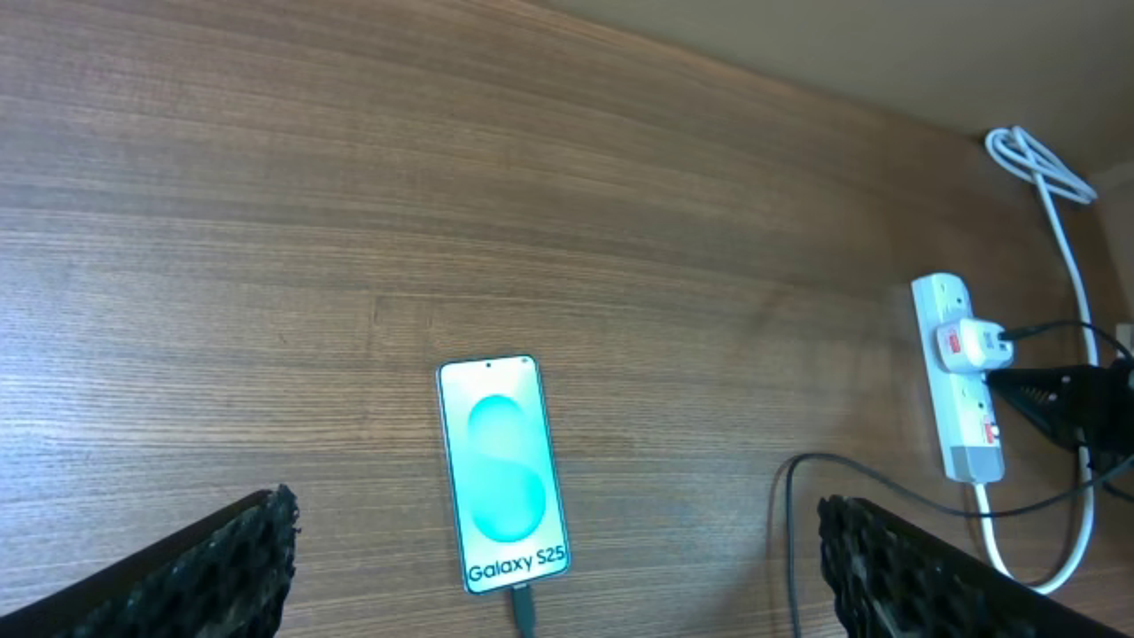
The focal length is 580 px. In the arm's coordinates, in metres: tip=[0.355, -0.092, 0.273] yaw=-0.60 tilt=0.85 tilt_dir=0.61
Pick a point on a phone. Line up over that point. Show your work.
Phone: at (493, 413)
Going straight down, the gripper lands at: (388, 511)
Offset right in the image ≈ 0.061 m
Offset up in the image ≈ 0.062 m
Image right, in the arm's axes = (cos(yaw), sin(yaw)) = (cos(-0.60), sin(-0.60)) = (0.825, -0.565)
Image up, in the arm's axes = (-sin(yaw), cos(yaw)) = (0.565, 0.825)
Move = offset right * image right + offset up * image up = 0.061 * (0.825, -0.565) + 0.062 * (0.565, 0.825) = (0.085, 0.017) m
Goal = tip + move = (0.355, -0.092) + (0.085, 0.017) = (0.440, -0.075) m
Distance to move = sqrt(0.085^2 + 0.017^2) = 0.087 m
Lined up already (within 0.02 m)? 0.087 >= 0.02, so no
